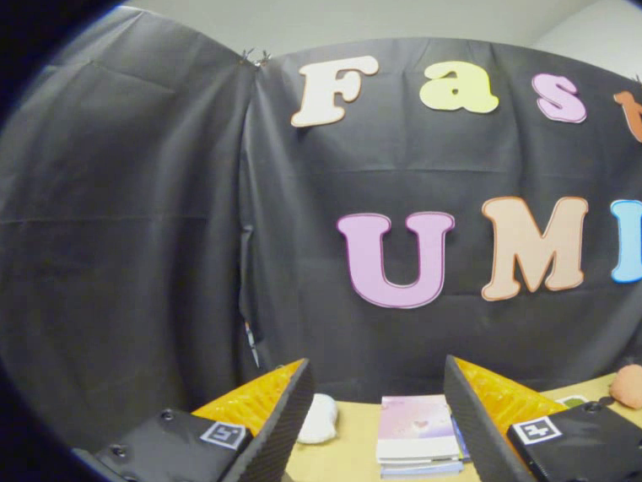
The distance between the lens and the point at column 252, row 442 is 66 millimetres.
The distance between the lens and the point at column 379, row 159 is 751 millimetres.
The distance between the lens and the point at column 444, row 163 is 681 millimetres.
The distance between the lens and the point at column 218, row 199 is 829 millimetres.
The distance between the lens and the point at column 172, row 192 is 679 millimetres.
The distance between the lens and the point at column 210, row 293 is 788 millimetres.
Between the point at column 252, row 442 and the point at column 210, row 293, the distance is 795 millimetres.
